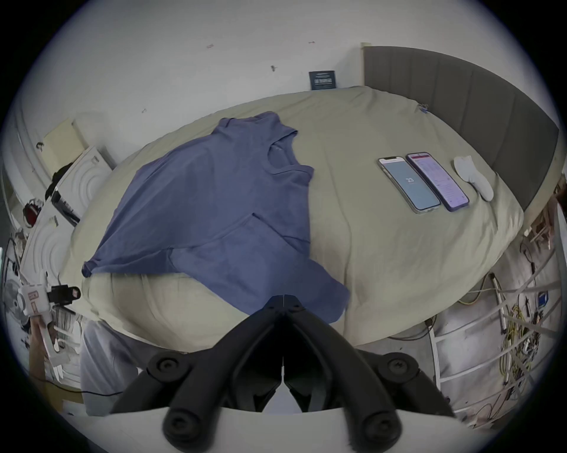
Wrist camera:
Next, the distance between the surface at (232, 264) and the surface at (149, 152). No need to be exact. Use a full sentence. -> Going straight from the surface at (232, 264) to the surface at (149, 152) covers 38 inches.
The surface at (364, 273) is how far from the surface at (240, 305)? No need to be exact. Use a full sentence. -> A straight line from the surface at (240, 305) to the surface at (364, 273) would be 6 inches long.
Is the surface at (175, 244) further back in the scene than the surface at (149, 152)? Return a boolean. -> False
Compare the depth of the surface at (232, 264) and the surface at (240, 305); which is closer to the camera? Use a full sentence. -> Between the surface at (232, 264) and the surface at (240, 305), the one more in the foreground is the surface at (240, 305).
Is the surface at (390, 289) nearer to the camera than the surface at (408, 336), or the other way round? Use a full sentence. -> Looking at the surface at (408, 336) and the surface at (390, 289), the camera sits closer to the surface at (390, 289).
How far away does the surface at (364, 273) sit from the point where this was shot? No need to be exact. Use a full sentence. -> The distance between the lens and the surface at (364, 273) is 7 inches.
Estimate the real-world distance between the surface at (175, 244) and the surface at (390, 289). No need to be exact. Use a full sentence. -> The distance of the surface at (175, 244) from the surface at (390, 289) is about 13 inches.
